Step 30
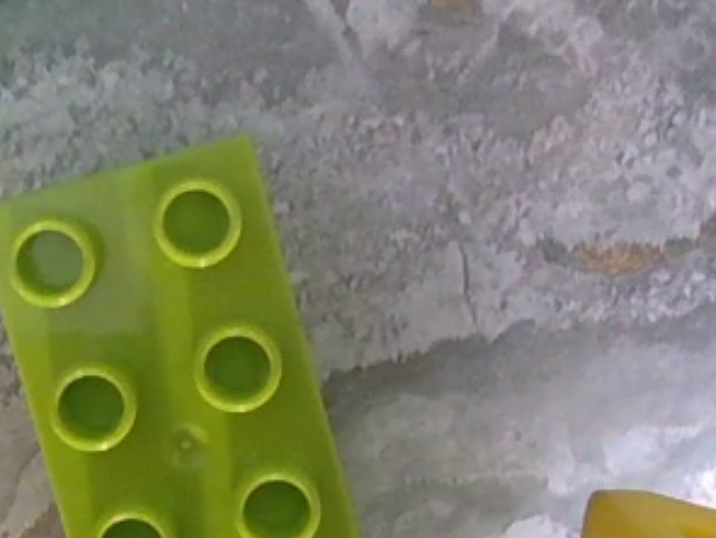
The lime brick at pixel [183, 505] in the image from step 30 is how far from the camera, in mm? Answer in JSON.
{"answer_mm": 108}
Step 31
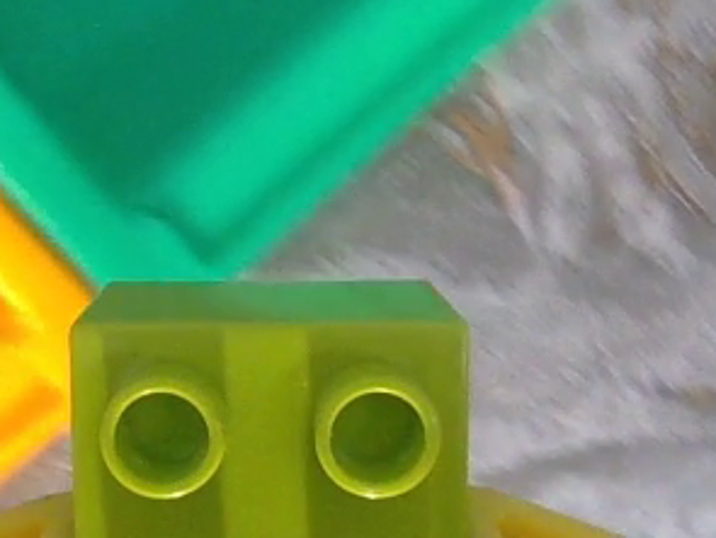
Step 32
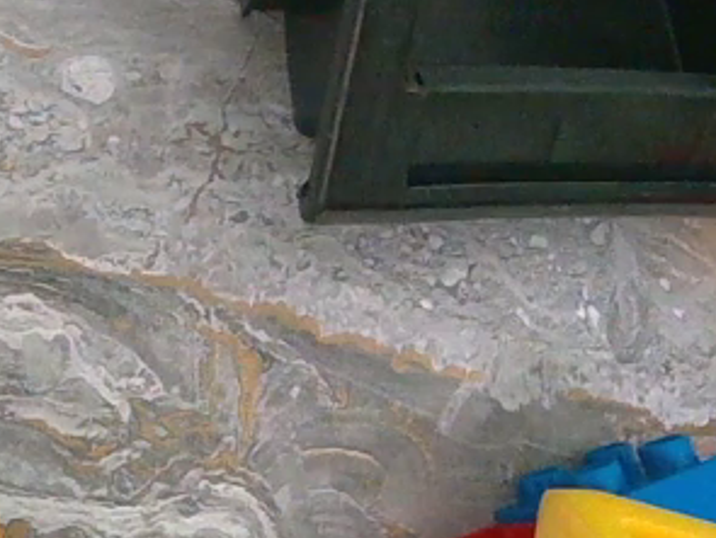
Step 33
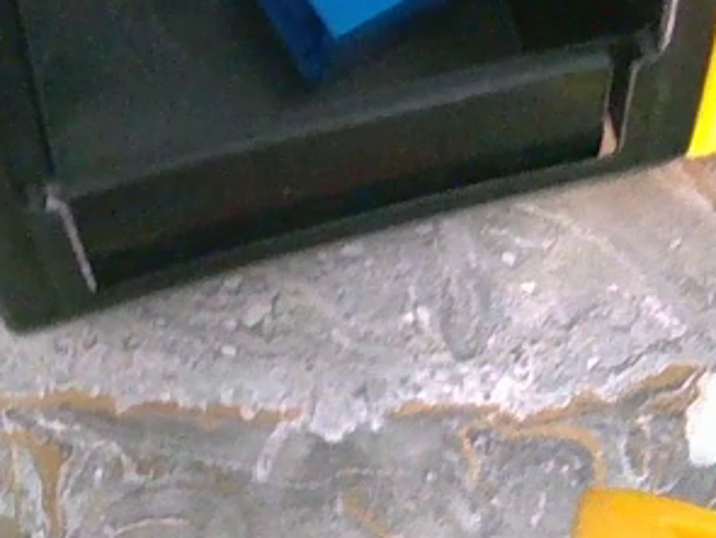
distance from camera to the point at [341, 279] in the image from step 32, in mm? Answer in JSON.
{"answer_mm": 188}
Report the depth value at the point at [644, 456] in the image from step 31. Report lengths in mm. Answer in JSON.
{"answer_mm": 209}
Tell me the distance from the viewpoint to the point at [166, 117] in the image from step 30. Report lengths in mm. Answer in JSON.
{"answer_mm": 120}
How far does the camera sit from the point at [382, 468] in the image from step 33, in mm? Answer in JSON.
{"answer_mm": 188}
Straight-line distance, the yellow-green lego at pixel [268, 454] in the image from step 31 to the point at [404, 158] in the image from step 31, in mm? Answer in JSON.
{"answer_mm": 138}
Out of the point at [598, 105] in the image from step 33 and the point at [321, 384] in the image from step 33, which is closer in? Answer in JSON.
{"answer": "point at [598, 105] in the image from step 33"}
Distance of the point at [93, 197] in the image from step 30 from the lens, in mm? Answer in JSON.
{"answer_mm": 105}
